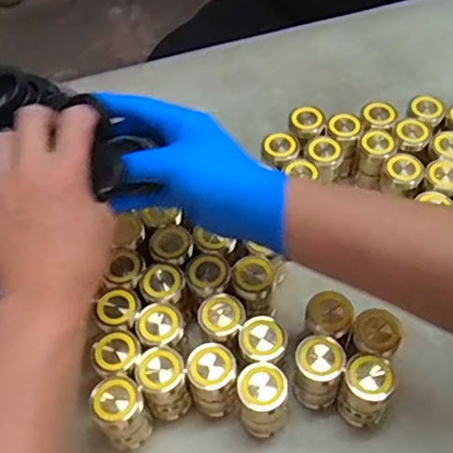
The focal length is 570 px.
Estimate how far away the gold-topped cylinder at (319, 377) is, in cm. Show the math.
Edge pixels: (319, 335), (319, 409)
True size ≈ 6.1 cm
Size in pixels = 409 - 335 = 74 px
Depth = focal length * true size / size in pixels = 570 * 6.1 / 74 = 47.0 cm
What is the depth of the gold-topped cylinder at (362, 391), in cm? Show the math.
Edge pixels: (366, 354), (366, 427)
True size ≈ 5.8 cm
Size in pixels = 427 - 354 = 73 px
Depth = focal length * true size / size in pixels = 570 * 5.8 / 73 = 45.3 cm
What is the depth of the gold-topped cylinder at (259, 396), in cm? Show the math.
Edge pixels: (262, 361), (262, 439)
True size ≈ 6.2 cm
Size in pixels = 439 - 361 = 78 px
Depth = focal length * true size / size in pixels = 570 * 6.2 / 78 = 45.3 cm
